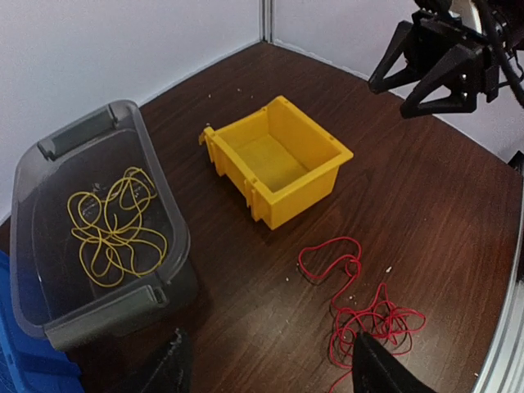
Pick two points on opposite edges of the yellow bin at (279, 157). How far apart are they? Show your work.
Real size ≈ 12.6 cm
Edges: (236, 185), (315, 123)
Size in the image = √((315 − 236)² + (185 − 123)²) = 100 px
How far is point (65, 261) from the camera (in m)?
0.26
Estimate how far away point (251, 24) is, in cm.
62.3
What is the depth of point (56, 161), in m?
0.28
